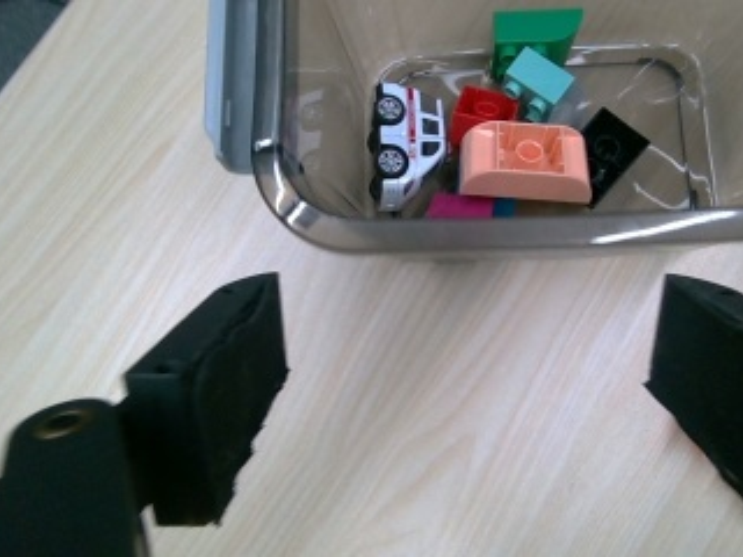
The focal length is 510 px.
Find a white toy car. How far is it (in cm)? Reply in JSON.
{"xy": [405, 142], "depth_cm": 25.3}
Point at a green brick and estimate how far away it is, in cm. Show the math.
Location: (537, 33)
Edges: (492, 46), (573, 43)
Size in the image = sqrt((573 - 492)^2 + (46 - 43)^2) = 81 px
True size ≈ 4.4 cm
Distance = focal length * true size / size in the image = 510 * 4.4 / 81 = 27.7 cm
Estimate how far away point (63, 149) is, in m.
0.310
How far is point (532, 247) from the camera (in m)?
0.156
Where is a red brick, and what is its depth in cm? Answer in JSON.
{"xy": [484, 110], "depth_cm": 26.6}
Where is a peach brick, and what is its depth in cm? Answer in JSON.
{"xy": [525, 163], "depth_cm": 23.8}
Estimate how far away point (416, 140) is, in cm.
25.6
